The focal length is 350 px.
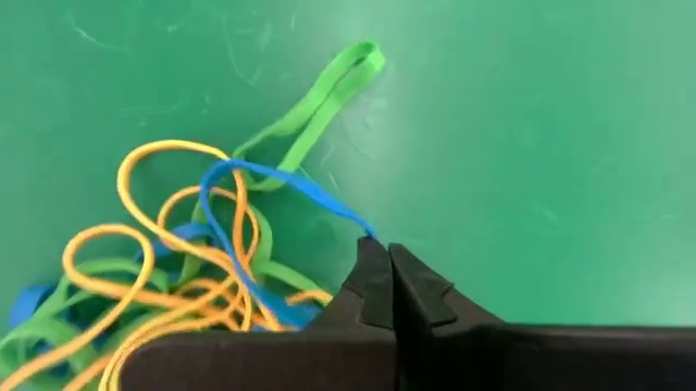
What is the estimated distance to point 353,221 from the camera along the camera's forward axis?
143 mm

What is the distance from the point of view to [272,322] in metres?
0.12

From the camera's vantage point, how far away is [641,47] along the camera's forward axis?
0.16 m

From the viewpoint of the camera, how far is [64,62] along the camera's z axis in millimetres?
120

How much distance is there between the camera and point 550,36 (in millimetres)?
154

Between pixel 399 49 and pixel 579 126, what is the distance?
9.1cm

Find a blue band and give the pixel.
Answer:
(308, 188)

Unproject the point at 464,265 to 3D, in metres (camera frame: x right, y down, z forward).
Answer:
(0.050, 0.030, 0.155)

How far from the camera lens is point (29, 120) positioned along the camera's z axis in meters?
0.12

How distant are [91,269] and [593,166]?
20.7cm

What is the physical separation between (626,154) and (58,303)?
0.771ft

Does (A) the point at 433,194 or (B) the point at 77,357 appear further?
(A) the point at 433,194

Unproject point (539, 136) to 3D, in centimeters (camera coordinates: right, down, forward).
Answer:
(8.4, -2.7, 15.7)

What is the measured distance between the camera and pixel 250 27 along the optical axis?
13.1 centimetres

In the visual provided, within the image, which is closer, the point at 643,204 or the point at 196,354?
the point at 196,354

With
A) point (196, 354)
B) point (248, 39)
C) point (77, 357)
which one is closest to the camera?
point (196, 354)

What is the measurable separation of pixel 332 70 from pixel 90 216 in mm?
103

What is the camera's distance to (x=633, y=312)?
0.572ft
